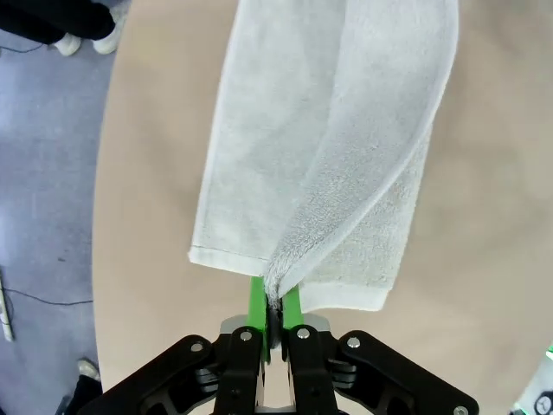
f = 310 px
Prompt: Camera-wise, the surface at (305,163) or the surface at (59,116), which is closer?
Response: surface at (305,163)

Prompt: So which is further, the surface at (465,375) or the surface at (279,103)?
Response: surface at (465,375)

Prompt: How do the surface at (168,138) and the surface at (45,303) compare, which is closer to the camera?
Response: surface at (168,138)

Prompt: What's the distance from my viewpoint to the surface at (534,301) in millimetres?
Response: 279

